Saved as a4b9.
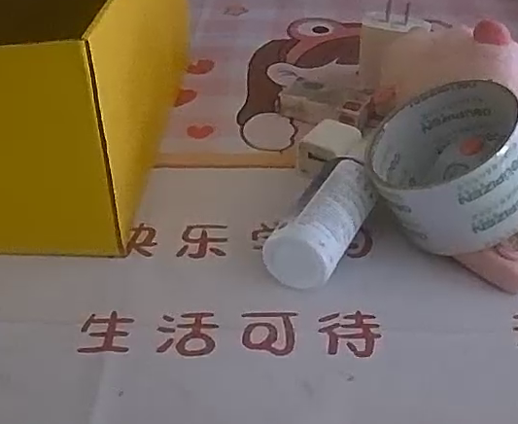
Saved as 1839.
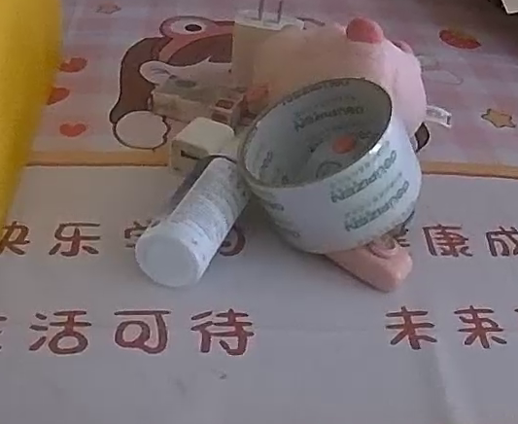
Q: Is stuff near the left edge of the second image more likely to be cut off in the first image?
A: No.
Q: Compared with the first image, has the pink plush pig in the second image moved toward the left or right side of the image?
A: Left.
